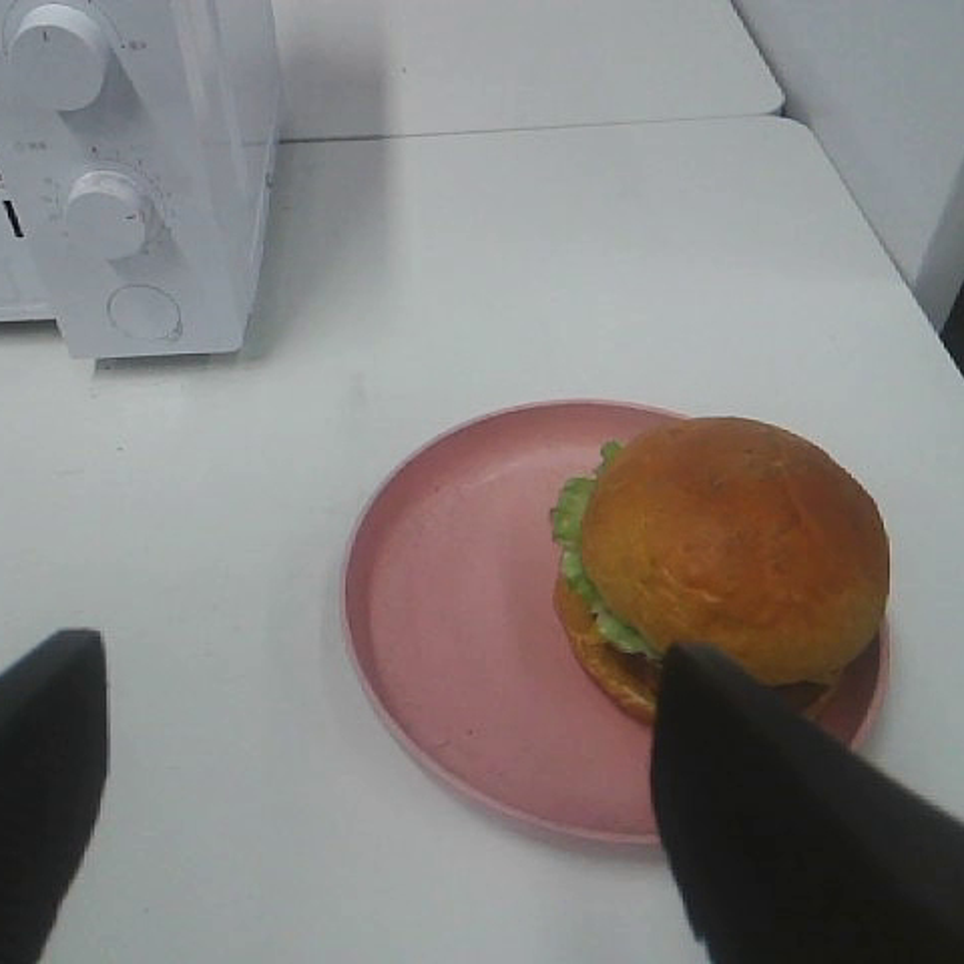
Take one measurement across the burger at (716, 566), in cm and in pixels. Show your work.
Physical size ≈ 10.7 cm
Edge pixels: (561, 578), (887, 554)
Size in pixels = √((887 − 561)² + (578 − 554)²) = 327 px
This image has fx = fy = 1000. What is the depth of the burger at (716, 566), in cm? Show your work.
Distance = focal length × physical size / size in pixels = 1000 × 10.7 / 327 = 32.7 cm
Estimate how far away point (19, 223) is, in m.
0.46
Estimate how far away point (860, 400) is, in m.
0.49
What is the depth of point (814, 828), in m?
0.09
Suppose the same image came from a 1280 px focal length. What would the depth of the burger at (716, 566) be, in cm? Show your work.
Distance = focal length × physical size / size in pixels = 1280 × 10.7 / 327 = 41.9 cm
